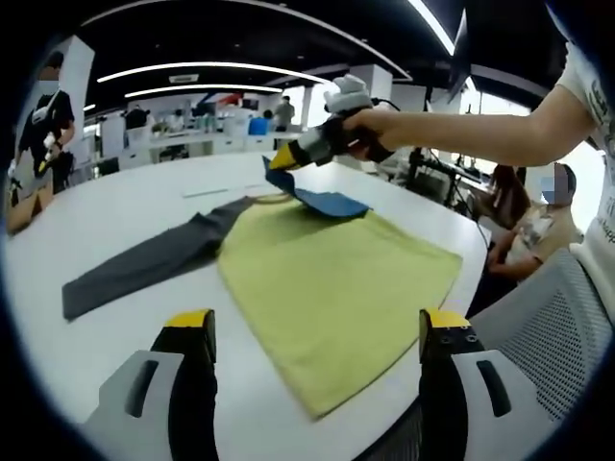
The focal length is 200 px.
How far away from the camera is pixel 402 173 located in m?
2.495

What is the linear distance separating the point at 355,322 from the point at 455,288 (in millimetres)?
187

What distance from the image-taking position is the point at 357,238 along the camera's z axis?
359 millimetres

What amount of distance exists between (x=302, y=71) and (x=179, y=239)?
18.674ft

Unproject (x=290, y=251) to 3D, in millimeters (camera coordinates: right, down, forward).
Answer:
(-38, 36, 303)

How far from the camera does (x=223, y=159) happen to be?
2.804 ft

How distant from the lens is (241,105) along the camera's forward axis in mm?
4649

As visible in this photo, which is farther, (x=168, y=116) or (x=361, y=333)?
(x=168, y=116)

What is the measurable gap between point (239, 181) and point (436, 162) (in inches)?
29.54

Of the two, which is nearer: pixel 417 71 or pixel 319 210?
pixel 319 210

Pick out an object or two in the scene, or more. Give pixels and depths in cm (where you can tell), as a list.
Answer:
- shirt (335, 289): 24.3 cm
- white worktop (125, 206)

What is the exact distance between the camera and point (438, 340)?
0.069 metres

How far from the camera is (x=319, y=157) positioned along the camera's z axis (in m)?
0.290

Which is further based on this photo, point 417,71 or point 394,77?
point 394,77

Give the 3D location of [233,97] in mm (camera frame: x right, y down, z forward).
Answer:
(-2453, -3828, 4768)

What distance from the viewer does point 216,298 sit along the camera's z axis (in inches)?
8.08

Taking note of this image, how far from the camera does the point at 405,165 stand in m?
2.232

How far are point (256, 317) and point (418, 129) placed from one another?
1.000 feet
